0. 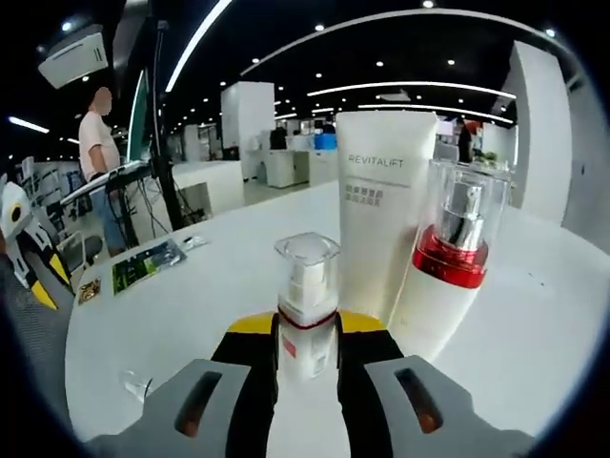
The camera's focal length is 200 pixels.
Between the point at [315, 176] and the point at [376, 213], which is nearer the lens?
The point at [376, 213]
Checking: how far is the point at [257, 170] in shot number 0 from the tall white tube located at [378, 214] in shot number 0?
179.0 in
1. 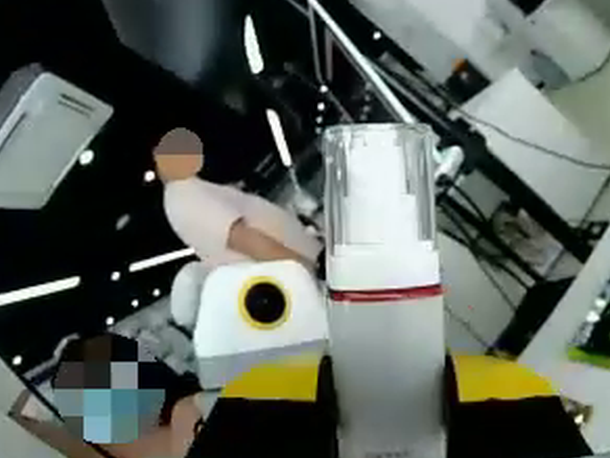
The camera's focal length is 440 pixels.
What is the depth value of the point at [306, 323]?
8.8 in
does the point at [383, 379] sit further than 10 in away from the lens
No
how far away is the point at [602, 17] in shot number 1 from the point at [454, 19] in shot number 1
63.3 in
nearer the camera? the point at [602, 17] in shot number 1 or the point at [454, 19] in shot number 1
The point at [602, 17] in shot number 1
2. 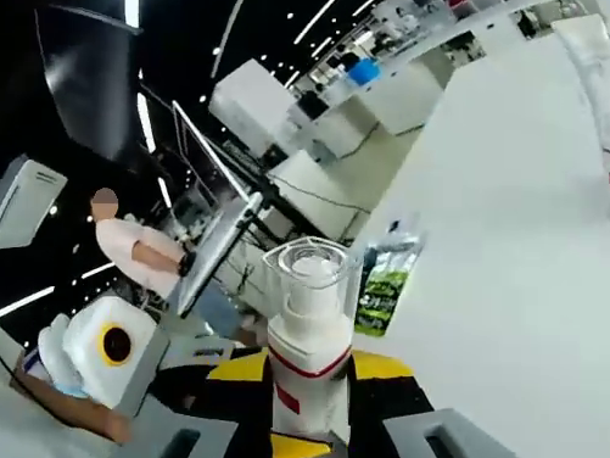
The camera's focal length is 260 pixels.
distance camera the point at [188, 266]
24.9 in
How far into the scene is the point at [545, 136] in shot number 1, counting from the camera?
68.6 in
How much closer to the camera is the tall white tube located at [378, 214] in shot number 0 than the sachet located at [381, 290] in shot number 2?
9.2 in
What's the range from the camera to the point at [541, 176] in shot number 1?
69.3 in
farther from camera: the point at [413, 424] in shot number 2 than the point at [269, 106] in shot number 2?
No
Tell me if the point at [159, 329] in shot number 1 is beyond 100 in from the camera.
Yes
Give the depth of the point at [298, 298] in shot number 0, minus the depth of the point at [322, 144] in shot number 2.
-159.0 in
